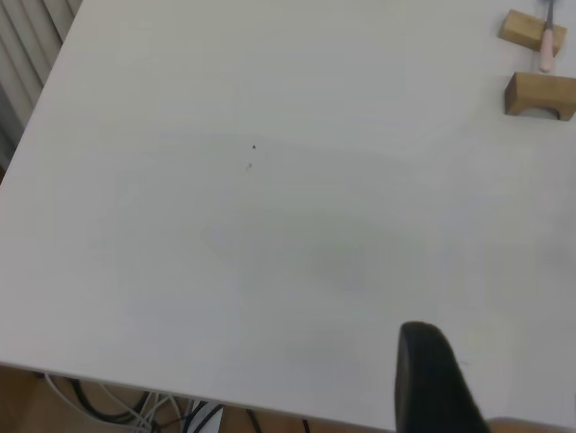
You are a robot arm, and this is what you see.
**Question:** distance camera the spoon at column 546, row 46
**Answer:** 611 millimetres

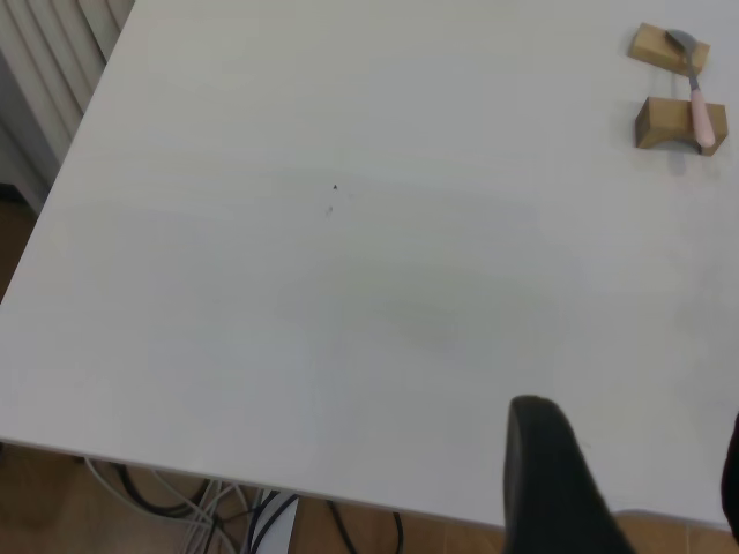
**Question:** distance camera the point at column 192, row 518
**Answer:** 1433 millimetres

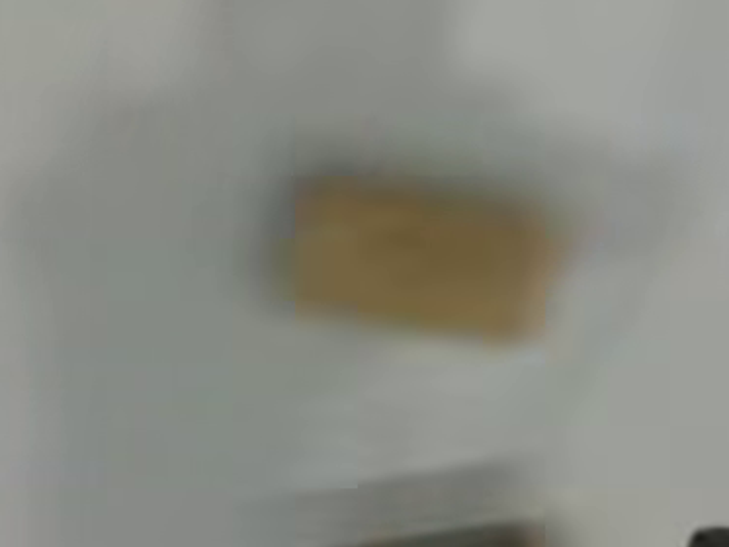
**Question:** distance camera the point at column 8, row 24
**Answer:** 273 millimetres

